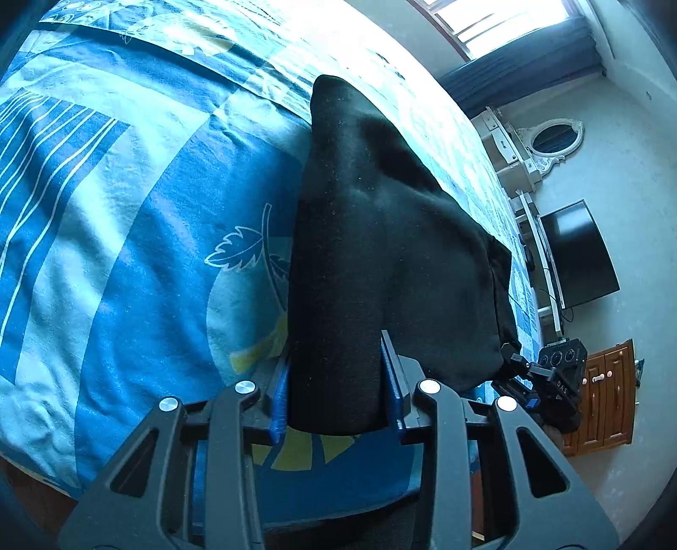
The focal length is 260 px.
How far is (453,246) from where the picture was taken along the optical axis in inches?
8.23

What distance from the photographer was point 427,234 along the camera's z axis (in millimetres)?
187

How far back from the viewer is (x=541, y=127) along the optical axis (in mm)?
2002

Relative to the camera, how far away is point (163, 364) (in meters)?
0.09

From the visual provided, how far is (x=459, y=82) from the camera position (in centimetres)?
211.5

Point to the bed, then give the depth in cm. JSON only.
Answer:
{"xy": [127, 211], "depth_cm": 9.0}

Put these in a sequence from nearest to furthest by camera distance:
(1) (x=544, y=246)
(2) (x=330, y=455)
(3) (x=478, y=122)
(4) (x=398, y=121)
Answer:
(2) (x=330, y=455), (4) (x=398, y=121), (1) (x=544, y=246), (3) (x=478, y=122)

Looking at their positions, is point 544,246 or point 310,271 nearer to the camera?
point 310,271

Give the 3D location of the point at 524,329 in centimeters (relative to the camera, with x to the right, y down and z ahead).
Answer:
(48.9, 15.4, 54.4)

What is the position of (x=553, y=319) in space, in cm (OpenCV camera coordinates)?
(149.6, 33.4, 133.2)

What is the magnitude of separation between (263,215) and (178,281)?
0.205 ft

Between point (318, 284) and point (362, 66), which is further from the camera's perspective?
point (362, 66)

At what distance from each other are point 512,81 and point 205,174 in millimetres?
3462

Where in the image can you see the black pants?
(381, 254)

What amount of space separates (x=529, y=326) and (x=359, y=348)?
777 millimetres

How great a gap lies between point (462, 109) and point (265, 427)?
3381 mm

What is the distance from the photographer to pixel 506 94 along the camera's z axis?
2.08m

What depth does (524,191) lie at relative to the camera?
2.03 metres

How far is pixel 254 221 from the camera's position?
0.14 metres
